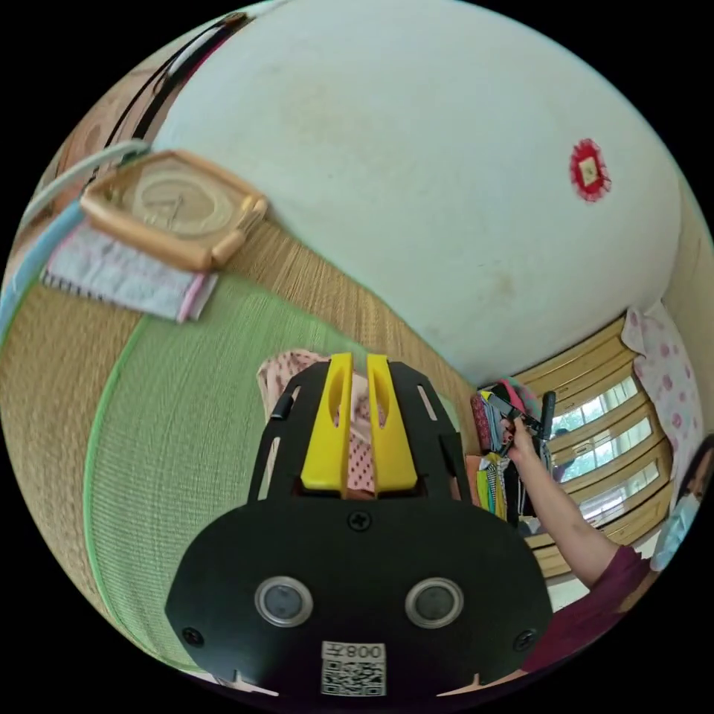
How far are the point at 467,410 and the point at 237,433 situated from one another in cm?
145.5

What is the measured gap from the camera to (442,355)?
4.450 feet

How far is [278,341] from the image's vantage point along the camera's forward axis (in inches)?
19.65

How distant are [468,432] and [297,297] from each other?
128.6 centimetres

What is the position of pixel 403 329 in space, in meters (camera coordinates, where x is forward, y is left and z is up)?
(1.081, -0.226, 0.182)

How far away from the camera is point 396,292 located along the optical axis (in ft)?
3.155

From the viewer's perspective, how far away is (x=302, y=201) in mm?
610

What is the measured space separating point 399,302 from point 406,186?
0.538m

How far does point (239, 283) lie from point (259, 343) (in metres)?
0.181

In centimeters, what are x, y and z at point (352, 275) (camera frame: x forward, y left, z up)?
(88.0, 3.3, 39.3)

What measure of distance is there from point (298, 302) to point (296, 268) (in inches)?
6.29

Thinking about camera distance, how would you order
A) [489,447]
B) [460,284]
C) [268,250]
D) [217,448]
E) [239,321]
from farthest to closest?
[489,447], [460,284], [268,250], [239,321], [217,448]

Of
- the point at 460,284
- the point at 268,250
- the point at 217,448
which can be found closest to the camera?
the point at 217,448

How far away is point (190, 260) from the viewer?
0.349 meters

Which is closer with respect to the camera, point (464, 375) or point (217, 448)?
point (217, 448)

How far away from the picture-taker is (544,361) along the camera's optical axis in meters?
1.588

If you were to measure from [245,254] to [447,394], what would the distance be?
120.3 centimetres

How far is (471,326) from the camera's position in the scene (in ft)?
3.792

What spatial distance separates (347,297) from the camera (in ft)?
2.670

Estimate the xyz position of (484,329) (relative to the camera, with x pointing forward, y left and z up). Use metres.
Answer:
(1.181, -0.783, 0.223)

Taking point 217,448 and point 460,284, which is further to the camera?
point 460,284

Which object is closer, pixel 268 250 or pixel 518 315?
pixel 268 250

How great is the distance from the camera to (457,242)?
2.466ft
